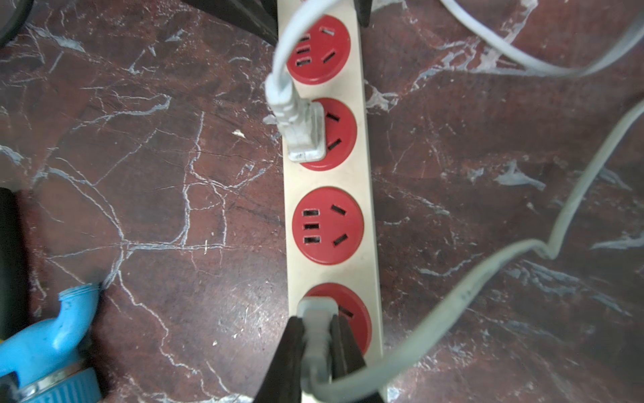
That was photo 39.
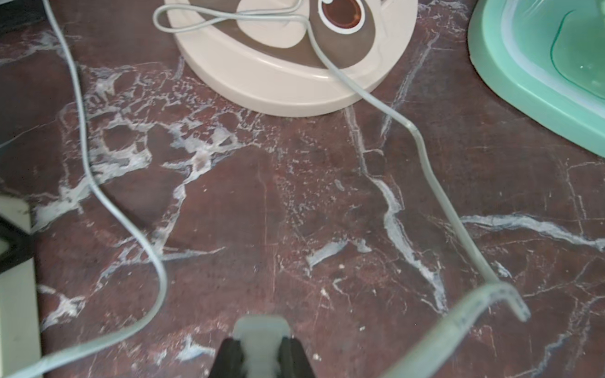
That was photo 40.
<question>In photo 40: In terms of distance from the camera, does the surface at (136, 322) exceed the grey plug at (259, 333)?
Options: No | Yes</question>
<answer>Yes</answer>
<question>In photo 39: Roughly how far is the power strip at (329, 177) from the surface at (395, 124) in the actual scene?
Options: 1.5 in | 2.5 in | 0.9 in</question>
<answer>2.5 in</answer>
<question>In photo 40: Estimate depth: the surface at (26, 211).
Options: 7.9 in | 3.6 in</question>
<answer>7.9 in</answer>
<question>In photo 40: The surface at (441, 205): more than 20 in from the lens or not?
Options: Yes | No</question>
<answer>No</answer>
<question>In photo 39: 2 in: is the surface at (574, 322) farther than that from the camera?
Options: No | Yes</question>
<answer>Yes</answer>
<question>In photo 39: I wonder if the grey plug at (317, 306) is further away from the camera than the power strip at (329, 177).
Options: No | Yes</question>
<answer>No</answer>
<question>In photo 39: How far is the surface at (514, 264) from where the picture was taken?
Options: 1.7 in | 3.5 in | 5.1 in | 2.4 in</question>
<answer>5.1 in</answer>
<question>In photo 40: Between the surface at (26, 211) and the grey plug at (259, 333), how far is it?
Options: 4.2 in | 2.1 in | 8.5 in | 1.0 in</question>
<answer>8.5 in</answer>
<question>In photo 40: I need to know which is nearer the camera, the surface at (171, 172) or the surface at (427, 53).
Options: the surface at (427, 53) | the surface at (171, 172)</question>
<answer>the surface at (171, 172)</answer>
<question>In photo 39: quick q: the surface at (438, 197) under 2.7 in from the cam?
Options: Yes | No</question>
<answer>No</answer>
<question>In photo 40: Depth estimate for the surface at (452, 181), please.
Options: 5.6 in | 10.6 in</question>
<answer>10.6 in</answer>
